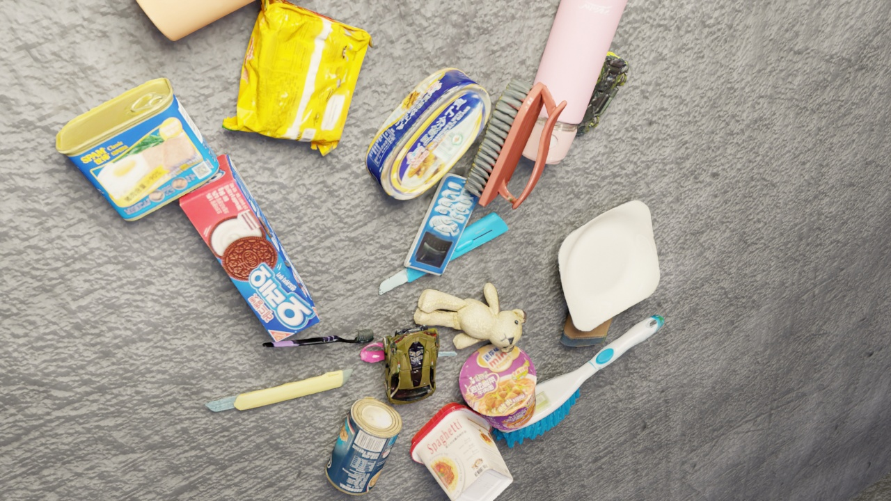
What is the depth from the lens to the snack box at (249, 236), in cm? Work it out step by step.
Edge pixels: (217, 157), (318, 322)
True span across the line of sight ~ 19.9 cm
Span in the image = sqrt((318 - 217)**2 + (322 - 157)**2) = 193 px
Focal length ~ 640 px
Depth = focal length * true span / span in the image = 640 * 19.9 / 193 = 66.0 cm
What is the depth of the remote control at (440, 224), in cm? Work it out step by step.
Edge pixels: (463, 177), (421, 270)
True span across the line of sight ~ 12.2 cm
Span in the image = sqrt((463 - 421)**2 + (270 - 177)**2) = 102 px
Depth = focal length * true span / span in the image = 640 * 12.2 / 102 = 76.5 cm
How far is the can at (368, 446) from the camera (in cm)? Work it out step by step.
Edge pixels: (383, 402), (341, 491)
True span across the line of sight ~ 13.5 cm
Span in the image = sqrt((383 - 341)**2 + (491 - 402)**2) = 98 px
Depth = focal length * true span / span in the image = 640 * 13.5 / 98 = 88.2 cm
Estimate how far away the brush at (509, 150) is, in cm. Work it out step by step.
Edge pixels: (536, 83), (490, 201)
True span across the line of sight ~ 13.6 cm
Span in the image = sqrt((536 - 490)**2 + (201 - 83)**2) = 127 px
Depth = focal length * true span / span in the image = 640 * 13.6 / 127 = 68.5 cm
